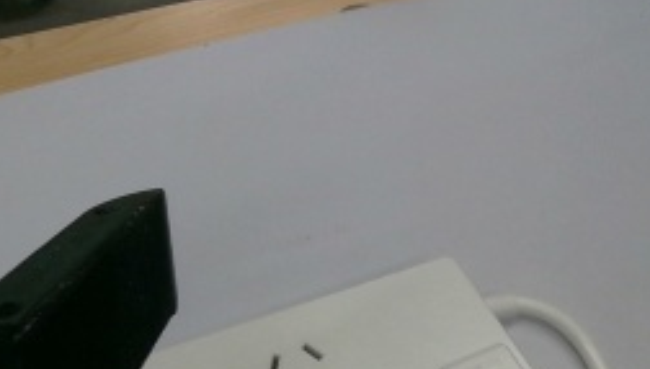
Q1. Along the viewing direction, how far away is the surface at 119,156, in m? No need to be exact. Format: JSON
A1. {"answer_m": 0.29}

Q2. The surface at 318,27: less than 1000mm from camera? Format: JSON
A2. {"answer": true}

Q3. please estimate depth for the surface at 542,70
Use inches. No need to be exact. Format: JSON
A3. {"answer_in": 15}

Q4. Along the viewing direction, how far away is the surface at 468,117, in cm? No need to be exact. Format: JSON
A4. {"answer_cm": 34}

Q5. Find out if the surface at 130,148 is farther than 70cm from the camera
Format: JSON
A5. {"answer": false}

